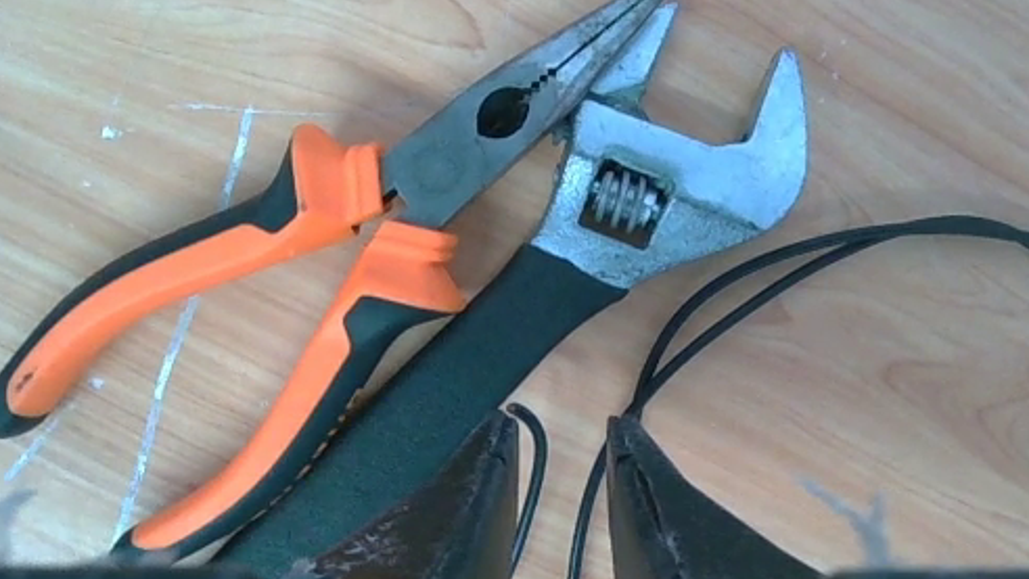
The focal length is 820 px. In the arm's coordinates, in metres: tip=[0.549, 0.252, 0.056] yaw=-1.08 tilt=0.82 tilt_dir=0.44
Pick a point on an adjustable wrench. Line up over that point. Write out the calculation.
Adjustable wrench: at (649, 199)
Spot straight below the gripper: (530, 406)
Error right in the picture: about 0.024 m
Error up in the picture: about 0.045 m
Picture right, in the arm's axes = (cos(yaw), sin(yaw)) = (cos(-1.08), sin(-1.08)) = (0.471, -0.882)
Picture up, in the arm's axes = (-sin(yaw), cos(yaw)) = (0.882, 0.471)
Move = error right * picture right + error up * picture up = 0.024 * (0.471, -0.882) + 0.045 * (0.882, 0.471) = (0.051, 0.000) m
New position = tip + move = (0.549, 0.252) + (0.051, 0.000) = (0.600, 0.252) m
Length of the move = sqrt(0.051^2 + 0.000^2) = 0.051 m
Already lined up (within 0.02 m)? 0.051 >= 0.02, so no
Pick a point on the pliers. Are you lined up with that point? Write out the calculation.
Pliers: at (329, 189)
Spot straight below the gripper: (530, 406)
Error right in the picture: about -0.038 m
Error up in the picture: about 0.045 m
Picture right, in the arm's axes = (cos(yaw), sin(yaw)) = (cos(-1.08), sin(-1.08)) = (0.471, -0.882)
Picture up, in the arm's axes = (-sin(yaw), cos(yaw)) = (0.882, 0.471)
Move = error right * picture right + error up * picture up = -0.038 * (0.471, -0.882) + 0.045 * (0.882, 0.471) = (0.022, 0.055) m
New position = tip + move = (0.549, 0.252) + (0.022, 0.055) = (0.571, 0.307) m
Length of the move = sqrt(0.022^2 + 0.055^2) = 0.059 m
Lined up (within 0.02 m)? 0.059 >= 0.02, so no
